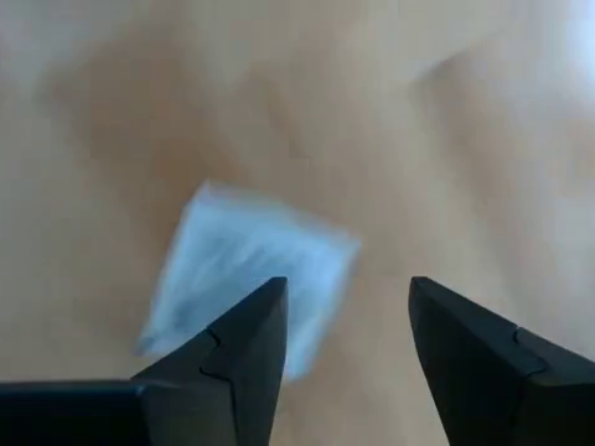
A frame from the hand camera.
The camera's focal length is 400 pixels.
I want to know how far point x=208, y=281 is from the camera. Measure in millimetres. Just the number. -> 119
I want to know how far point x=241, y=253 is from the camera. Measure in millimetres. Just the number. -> 120
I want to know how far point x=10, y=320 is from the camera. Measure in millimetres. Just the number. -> 109
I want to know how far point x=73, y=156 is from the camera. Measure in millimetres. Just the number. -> 104
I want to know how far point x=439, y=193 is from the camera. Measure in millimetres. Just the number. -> 131
